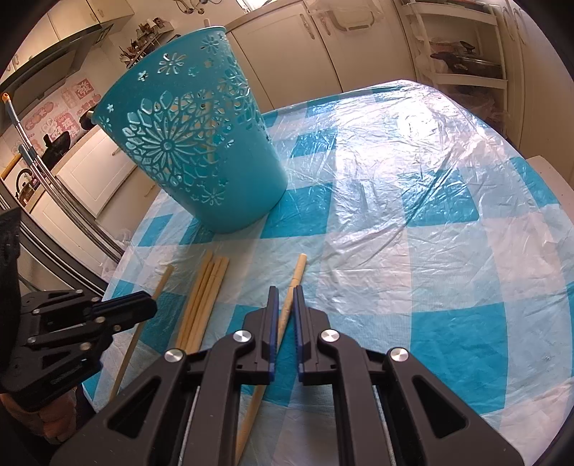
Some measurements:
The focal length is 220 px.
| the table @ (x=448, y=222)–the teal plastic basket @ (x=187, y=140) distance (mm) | 176 |
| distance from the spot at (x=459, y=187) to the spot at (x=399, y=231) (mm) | 64 |
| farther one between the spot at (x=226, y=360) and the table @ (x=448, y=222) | table @ (x=448, y=222) |
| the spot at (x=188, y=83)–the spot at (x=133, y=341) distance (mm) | 220 |
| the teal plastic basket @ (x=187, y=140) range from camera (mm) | 121 |
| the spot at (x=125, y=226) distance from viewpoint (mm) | 966 |
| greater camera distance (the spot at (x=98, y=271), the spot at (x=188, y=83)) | spot at (x=98, y=271) |
